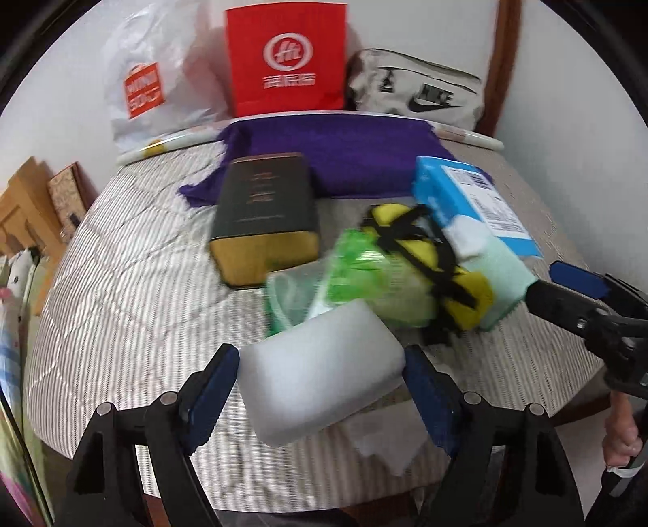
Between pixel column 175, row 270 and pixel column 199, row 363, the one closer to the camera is pixel column 199, row 363.
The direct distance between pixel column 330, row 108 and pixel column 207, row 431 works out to 57 centimeters.
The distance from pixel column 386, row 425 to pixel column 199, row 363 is 15 centimeters.
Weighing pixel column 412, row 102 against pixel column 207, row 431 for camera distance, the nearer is pixel column 207, row 431.
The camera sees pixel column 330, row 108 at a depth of 44 centimeters.
